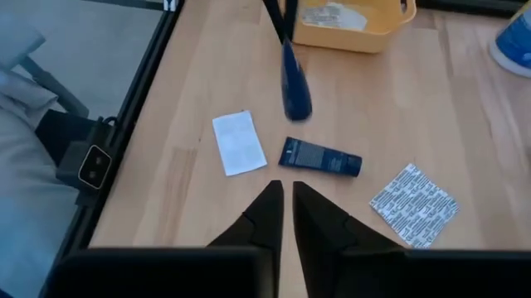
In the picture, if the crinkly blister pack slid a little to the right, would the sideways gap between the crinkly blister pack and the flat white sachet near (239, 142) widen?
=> yes
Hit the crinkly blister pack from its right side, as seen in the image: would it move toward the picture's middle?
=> yes
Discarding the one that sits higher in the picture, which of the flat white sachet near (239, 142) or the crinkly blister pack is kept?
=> the crinkly blister pack
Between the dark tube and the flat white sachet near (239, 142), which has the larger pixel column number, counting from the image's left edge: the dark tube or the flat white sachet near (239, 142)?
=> the dark tube
